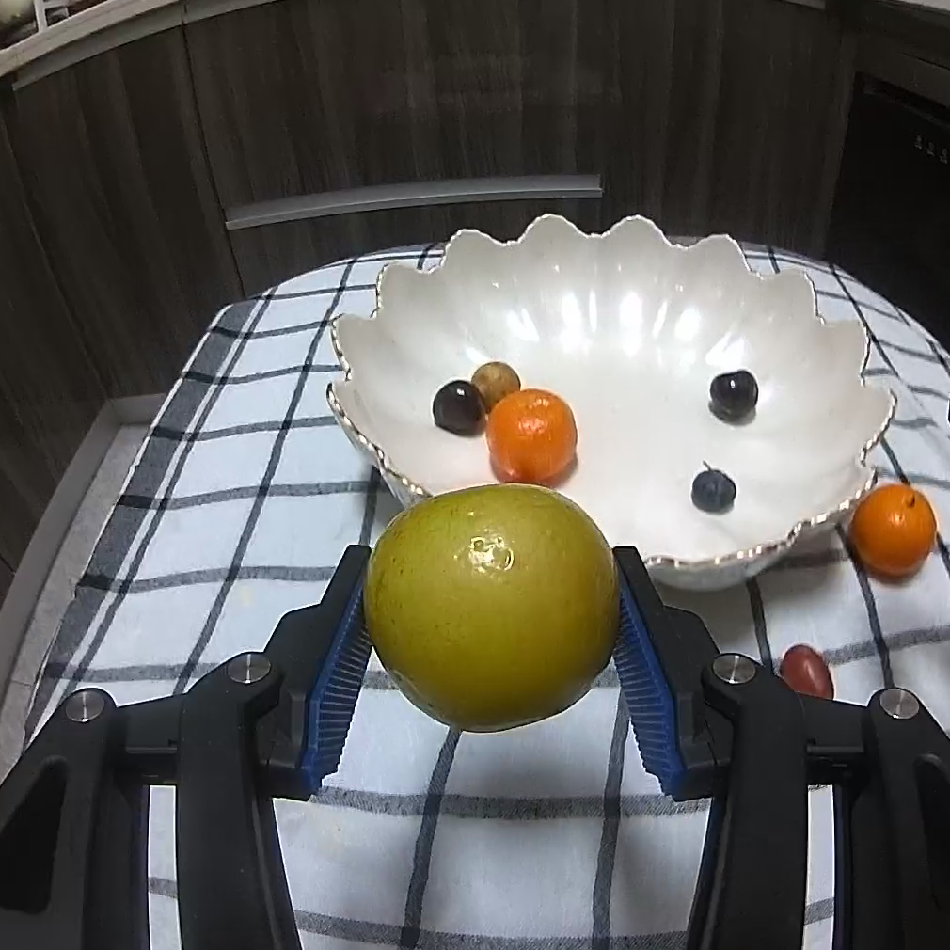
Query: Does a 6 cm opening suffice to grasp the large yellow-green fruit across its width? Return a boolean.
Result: True
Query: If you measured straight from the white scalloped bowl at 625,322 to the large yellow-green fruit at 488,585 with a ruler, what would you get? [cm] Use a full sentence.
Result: A string stretched from the white scalloped bowl at 625,322 to the large yellow-green fruit at 488,585 would measure 31.8 cm.
